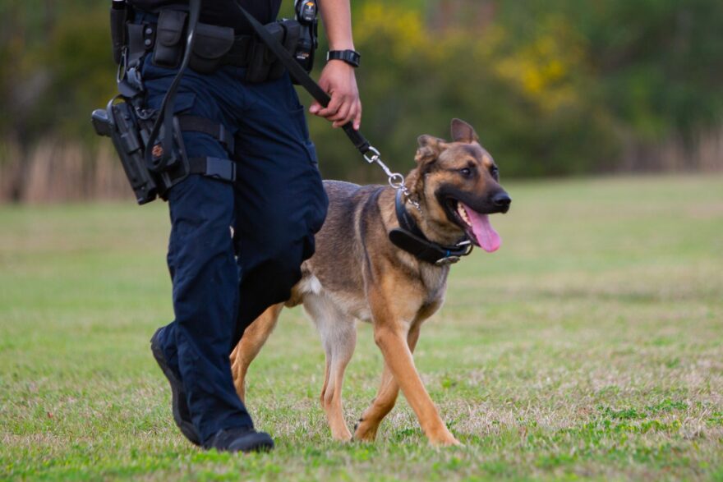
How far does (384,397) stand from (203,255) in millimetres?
2188

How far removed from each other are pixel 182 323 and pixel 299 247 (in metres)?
0.83

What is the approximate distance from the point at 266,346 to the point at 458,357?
2993 mm

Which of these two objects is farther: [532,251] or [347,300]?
[532,251]

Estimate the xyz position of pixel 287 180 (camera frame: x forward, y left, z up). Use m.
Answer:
(9.23, 0.31, 0.25)

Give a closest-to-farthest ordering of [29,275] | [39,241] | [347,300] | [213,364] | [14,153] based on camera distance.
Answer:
[213,364]
[347,300]
[29,275]
[39,241]
[14,153]

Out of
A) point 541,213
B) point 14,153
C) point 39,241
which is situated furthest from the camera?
point 14,153

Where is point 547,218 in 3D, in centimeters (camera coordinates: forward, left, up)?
(5225, -440, 54)

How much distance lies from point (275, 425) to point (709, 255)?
21.8m

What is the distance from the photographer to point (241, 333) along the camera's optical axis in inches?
393

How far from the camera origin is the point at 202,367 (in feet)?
28.5

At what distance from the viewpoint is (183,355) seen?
345 inches

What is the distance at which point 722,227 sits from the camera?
138ft

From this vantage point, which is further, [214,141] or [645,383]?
[645,383]

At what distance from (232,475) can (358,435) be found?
9.86 feet

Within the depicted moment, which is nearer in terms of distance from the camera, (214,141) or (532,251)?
(214,141)

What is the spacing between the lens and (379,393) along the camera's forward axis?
34.9 ft

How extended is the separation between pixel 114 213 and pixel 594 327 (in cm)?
4186

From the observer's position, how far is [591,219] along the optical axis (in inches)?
1965

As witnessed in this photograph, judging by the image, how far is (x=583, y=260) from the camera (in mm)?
33531

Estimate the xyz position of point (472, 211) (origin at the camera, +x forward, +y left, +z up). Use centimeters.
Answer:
(1053, -53, 14)

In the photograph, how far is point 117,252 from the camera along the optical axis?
41062 mm

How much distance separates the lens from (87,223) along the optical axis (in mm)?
52844
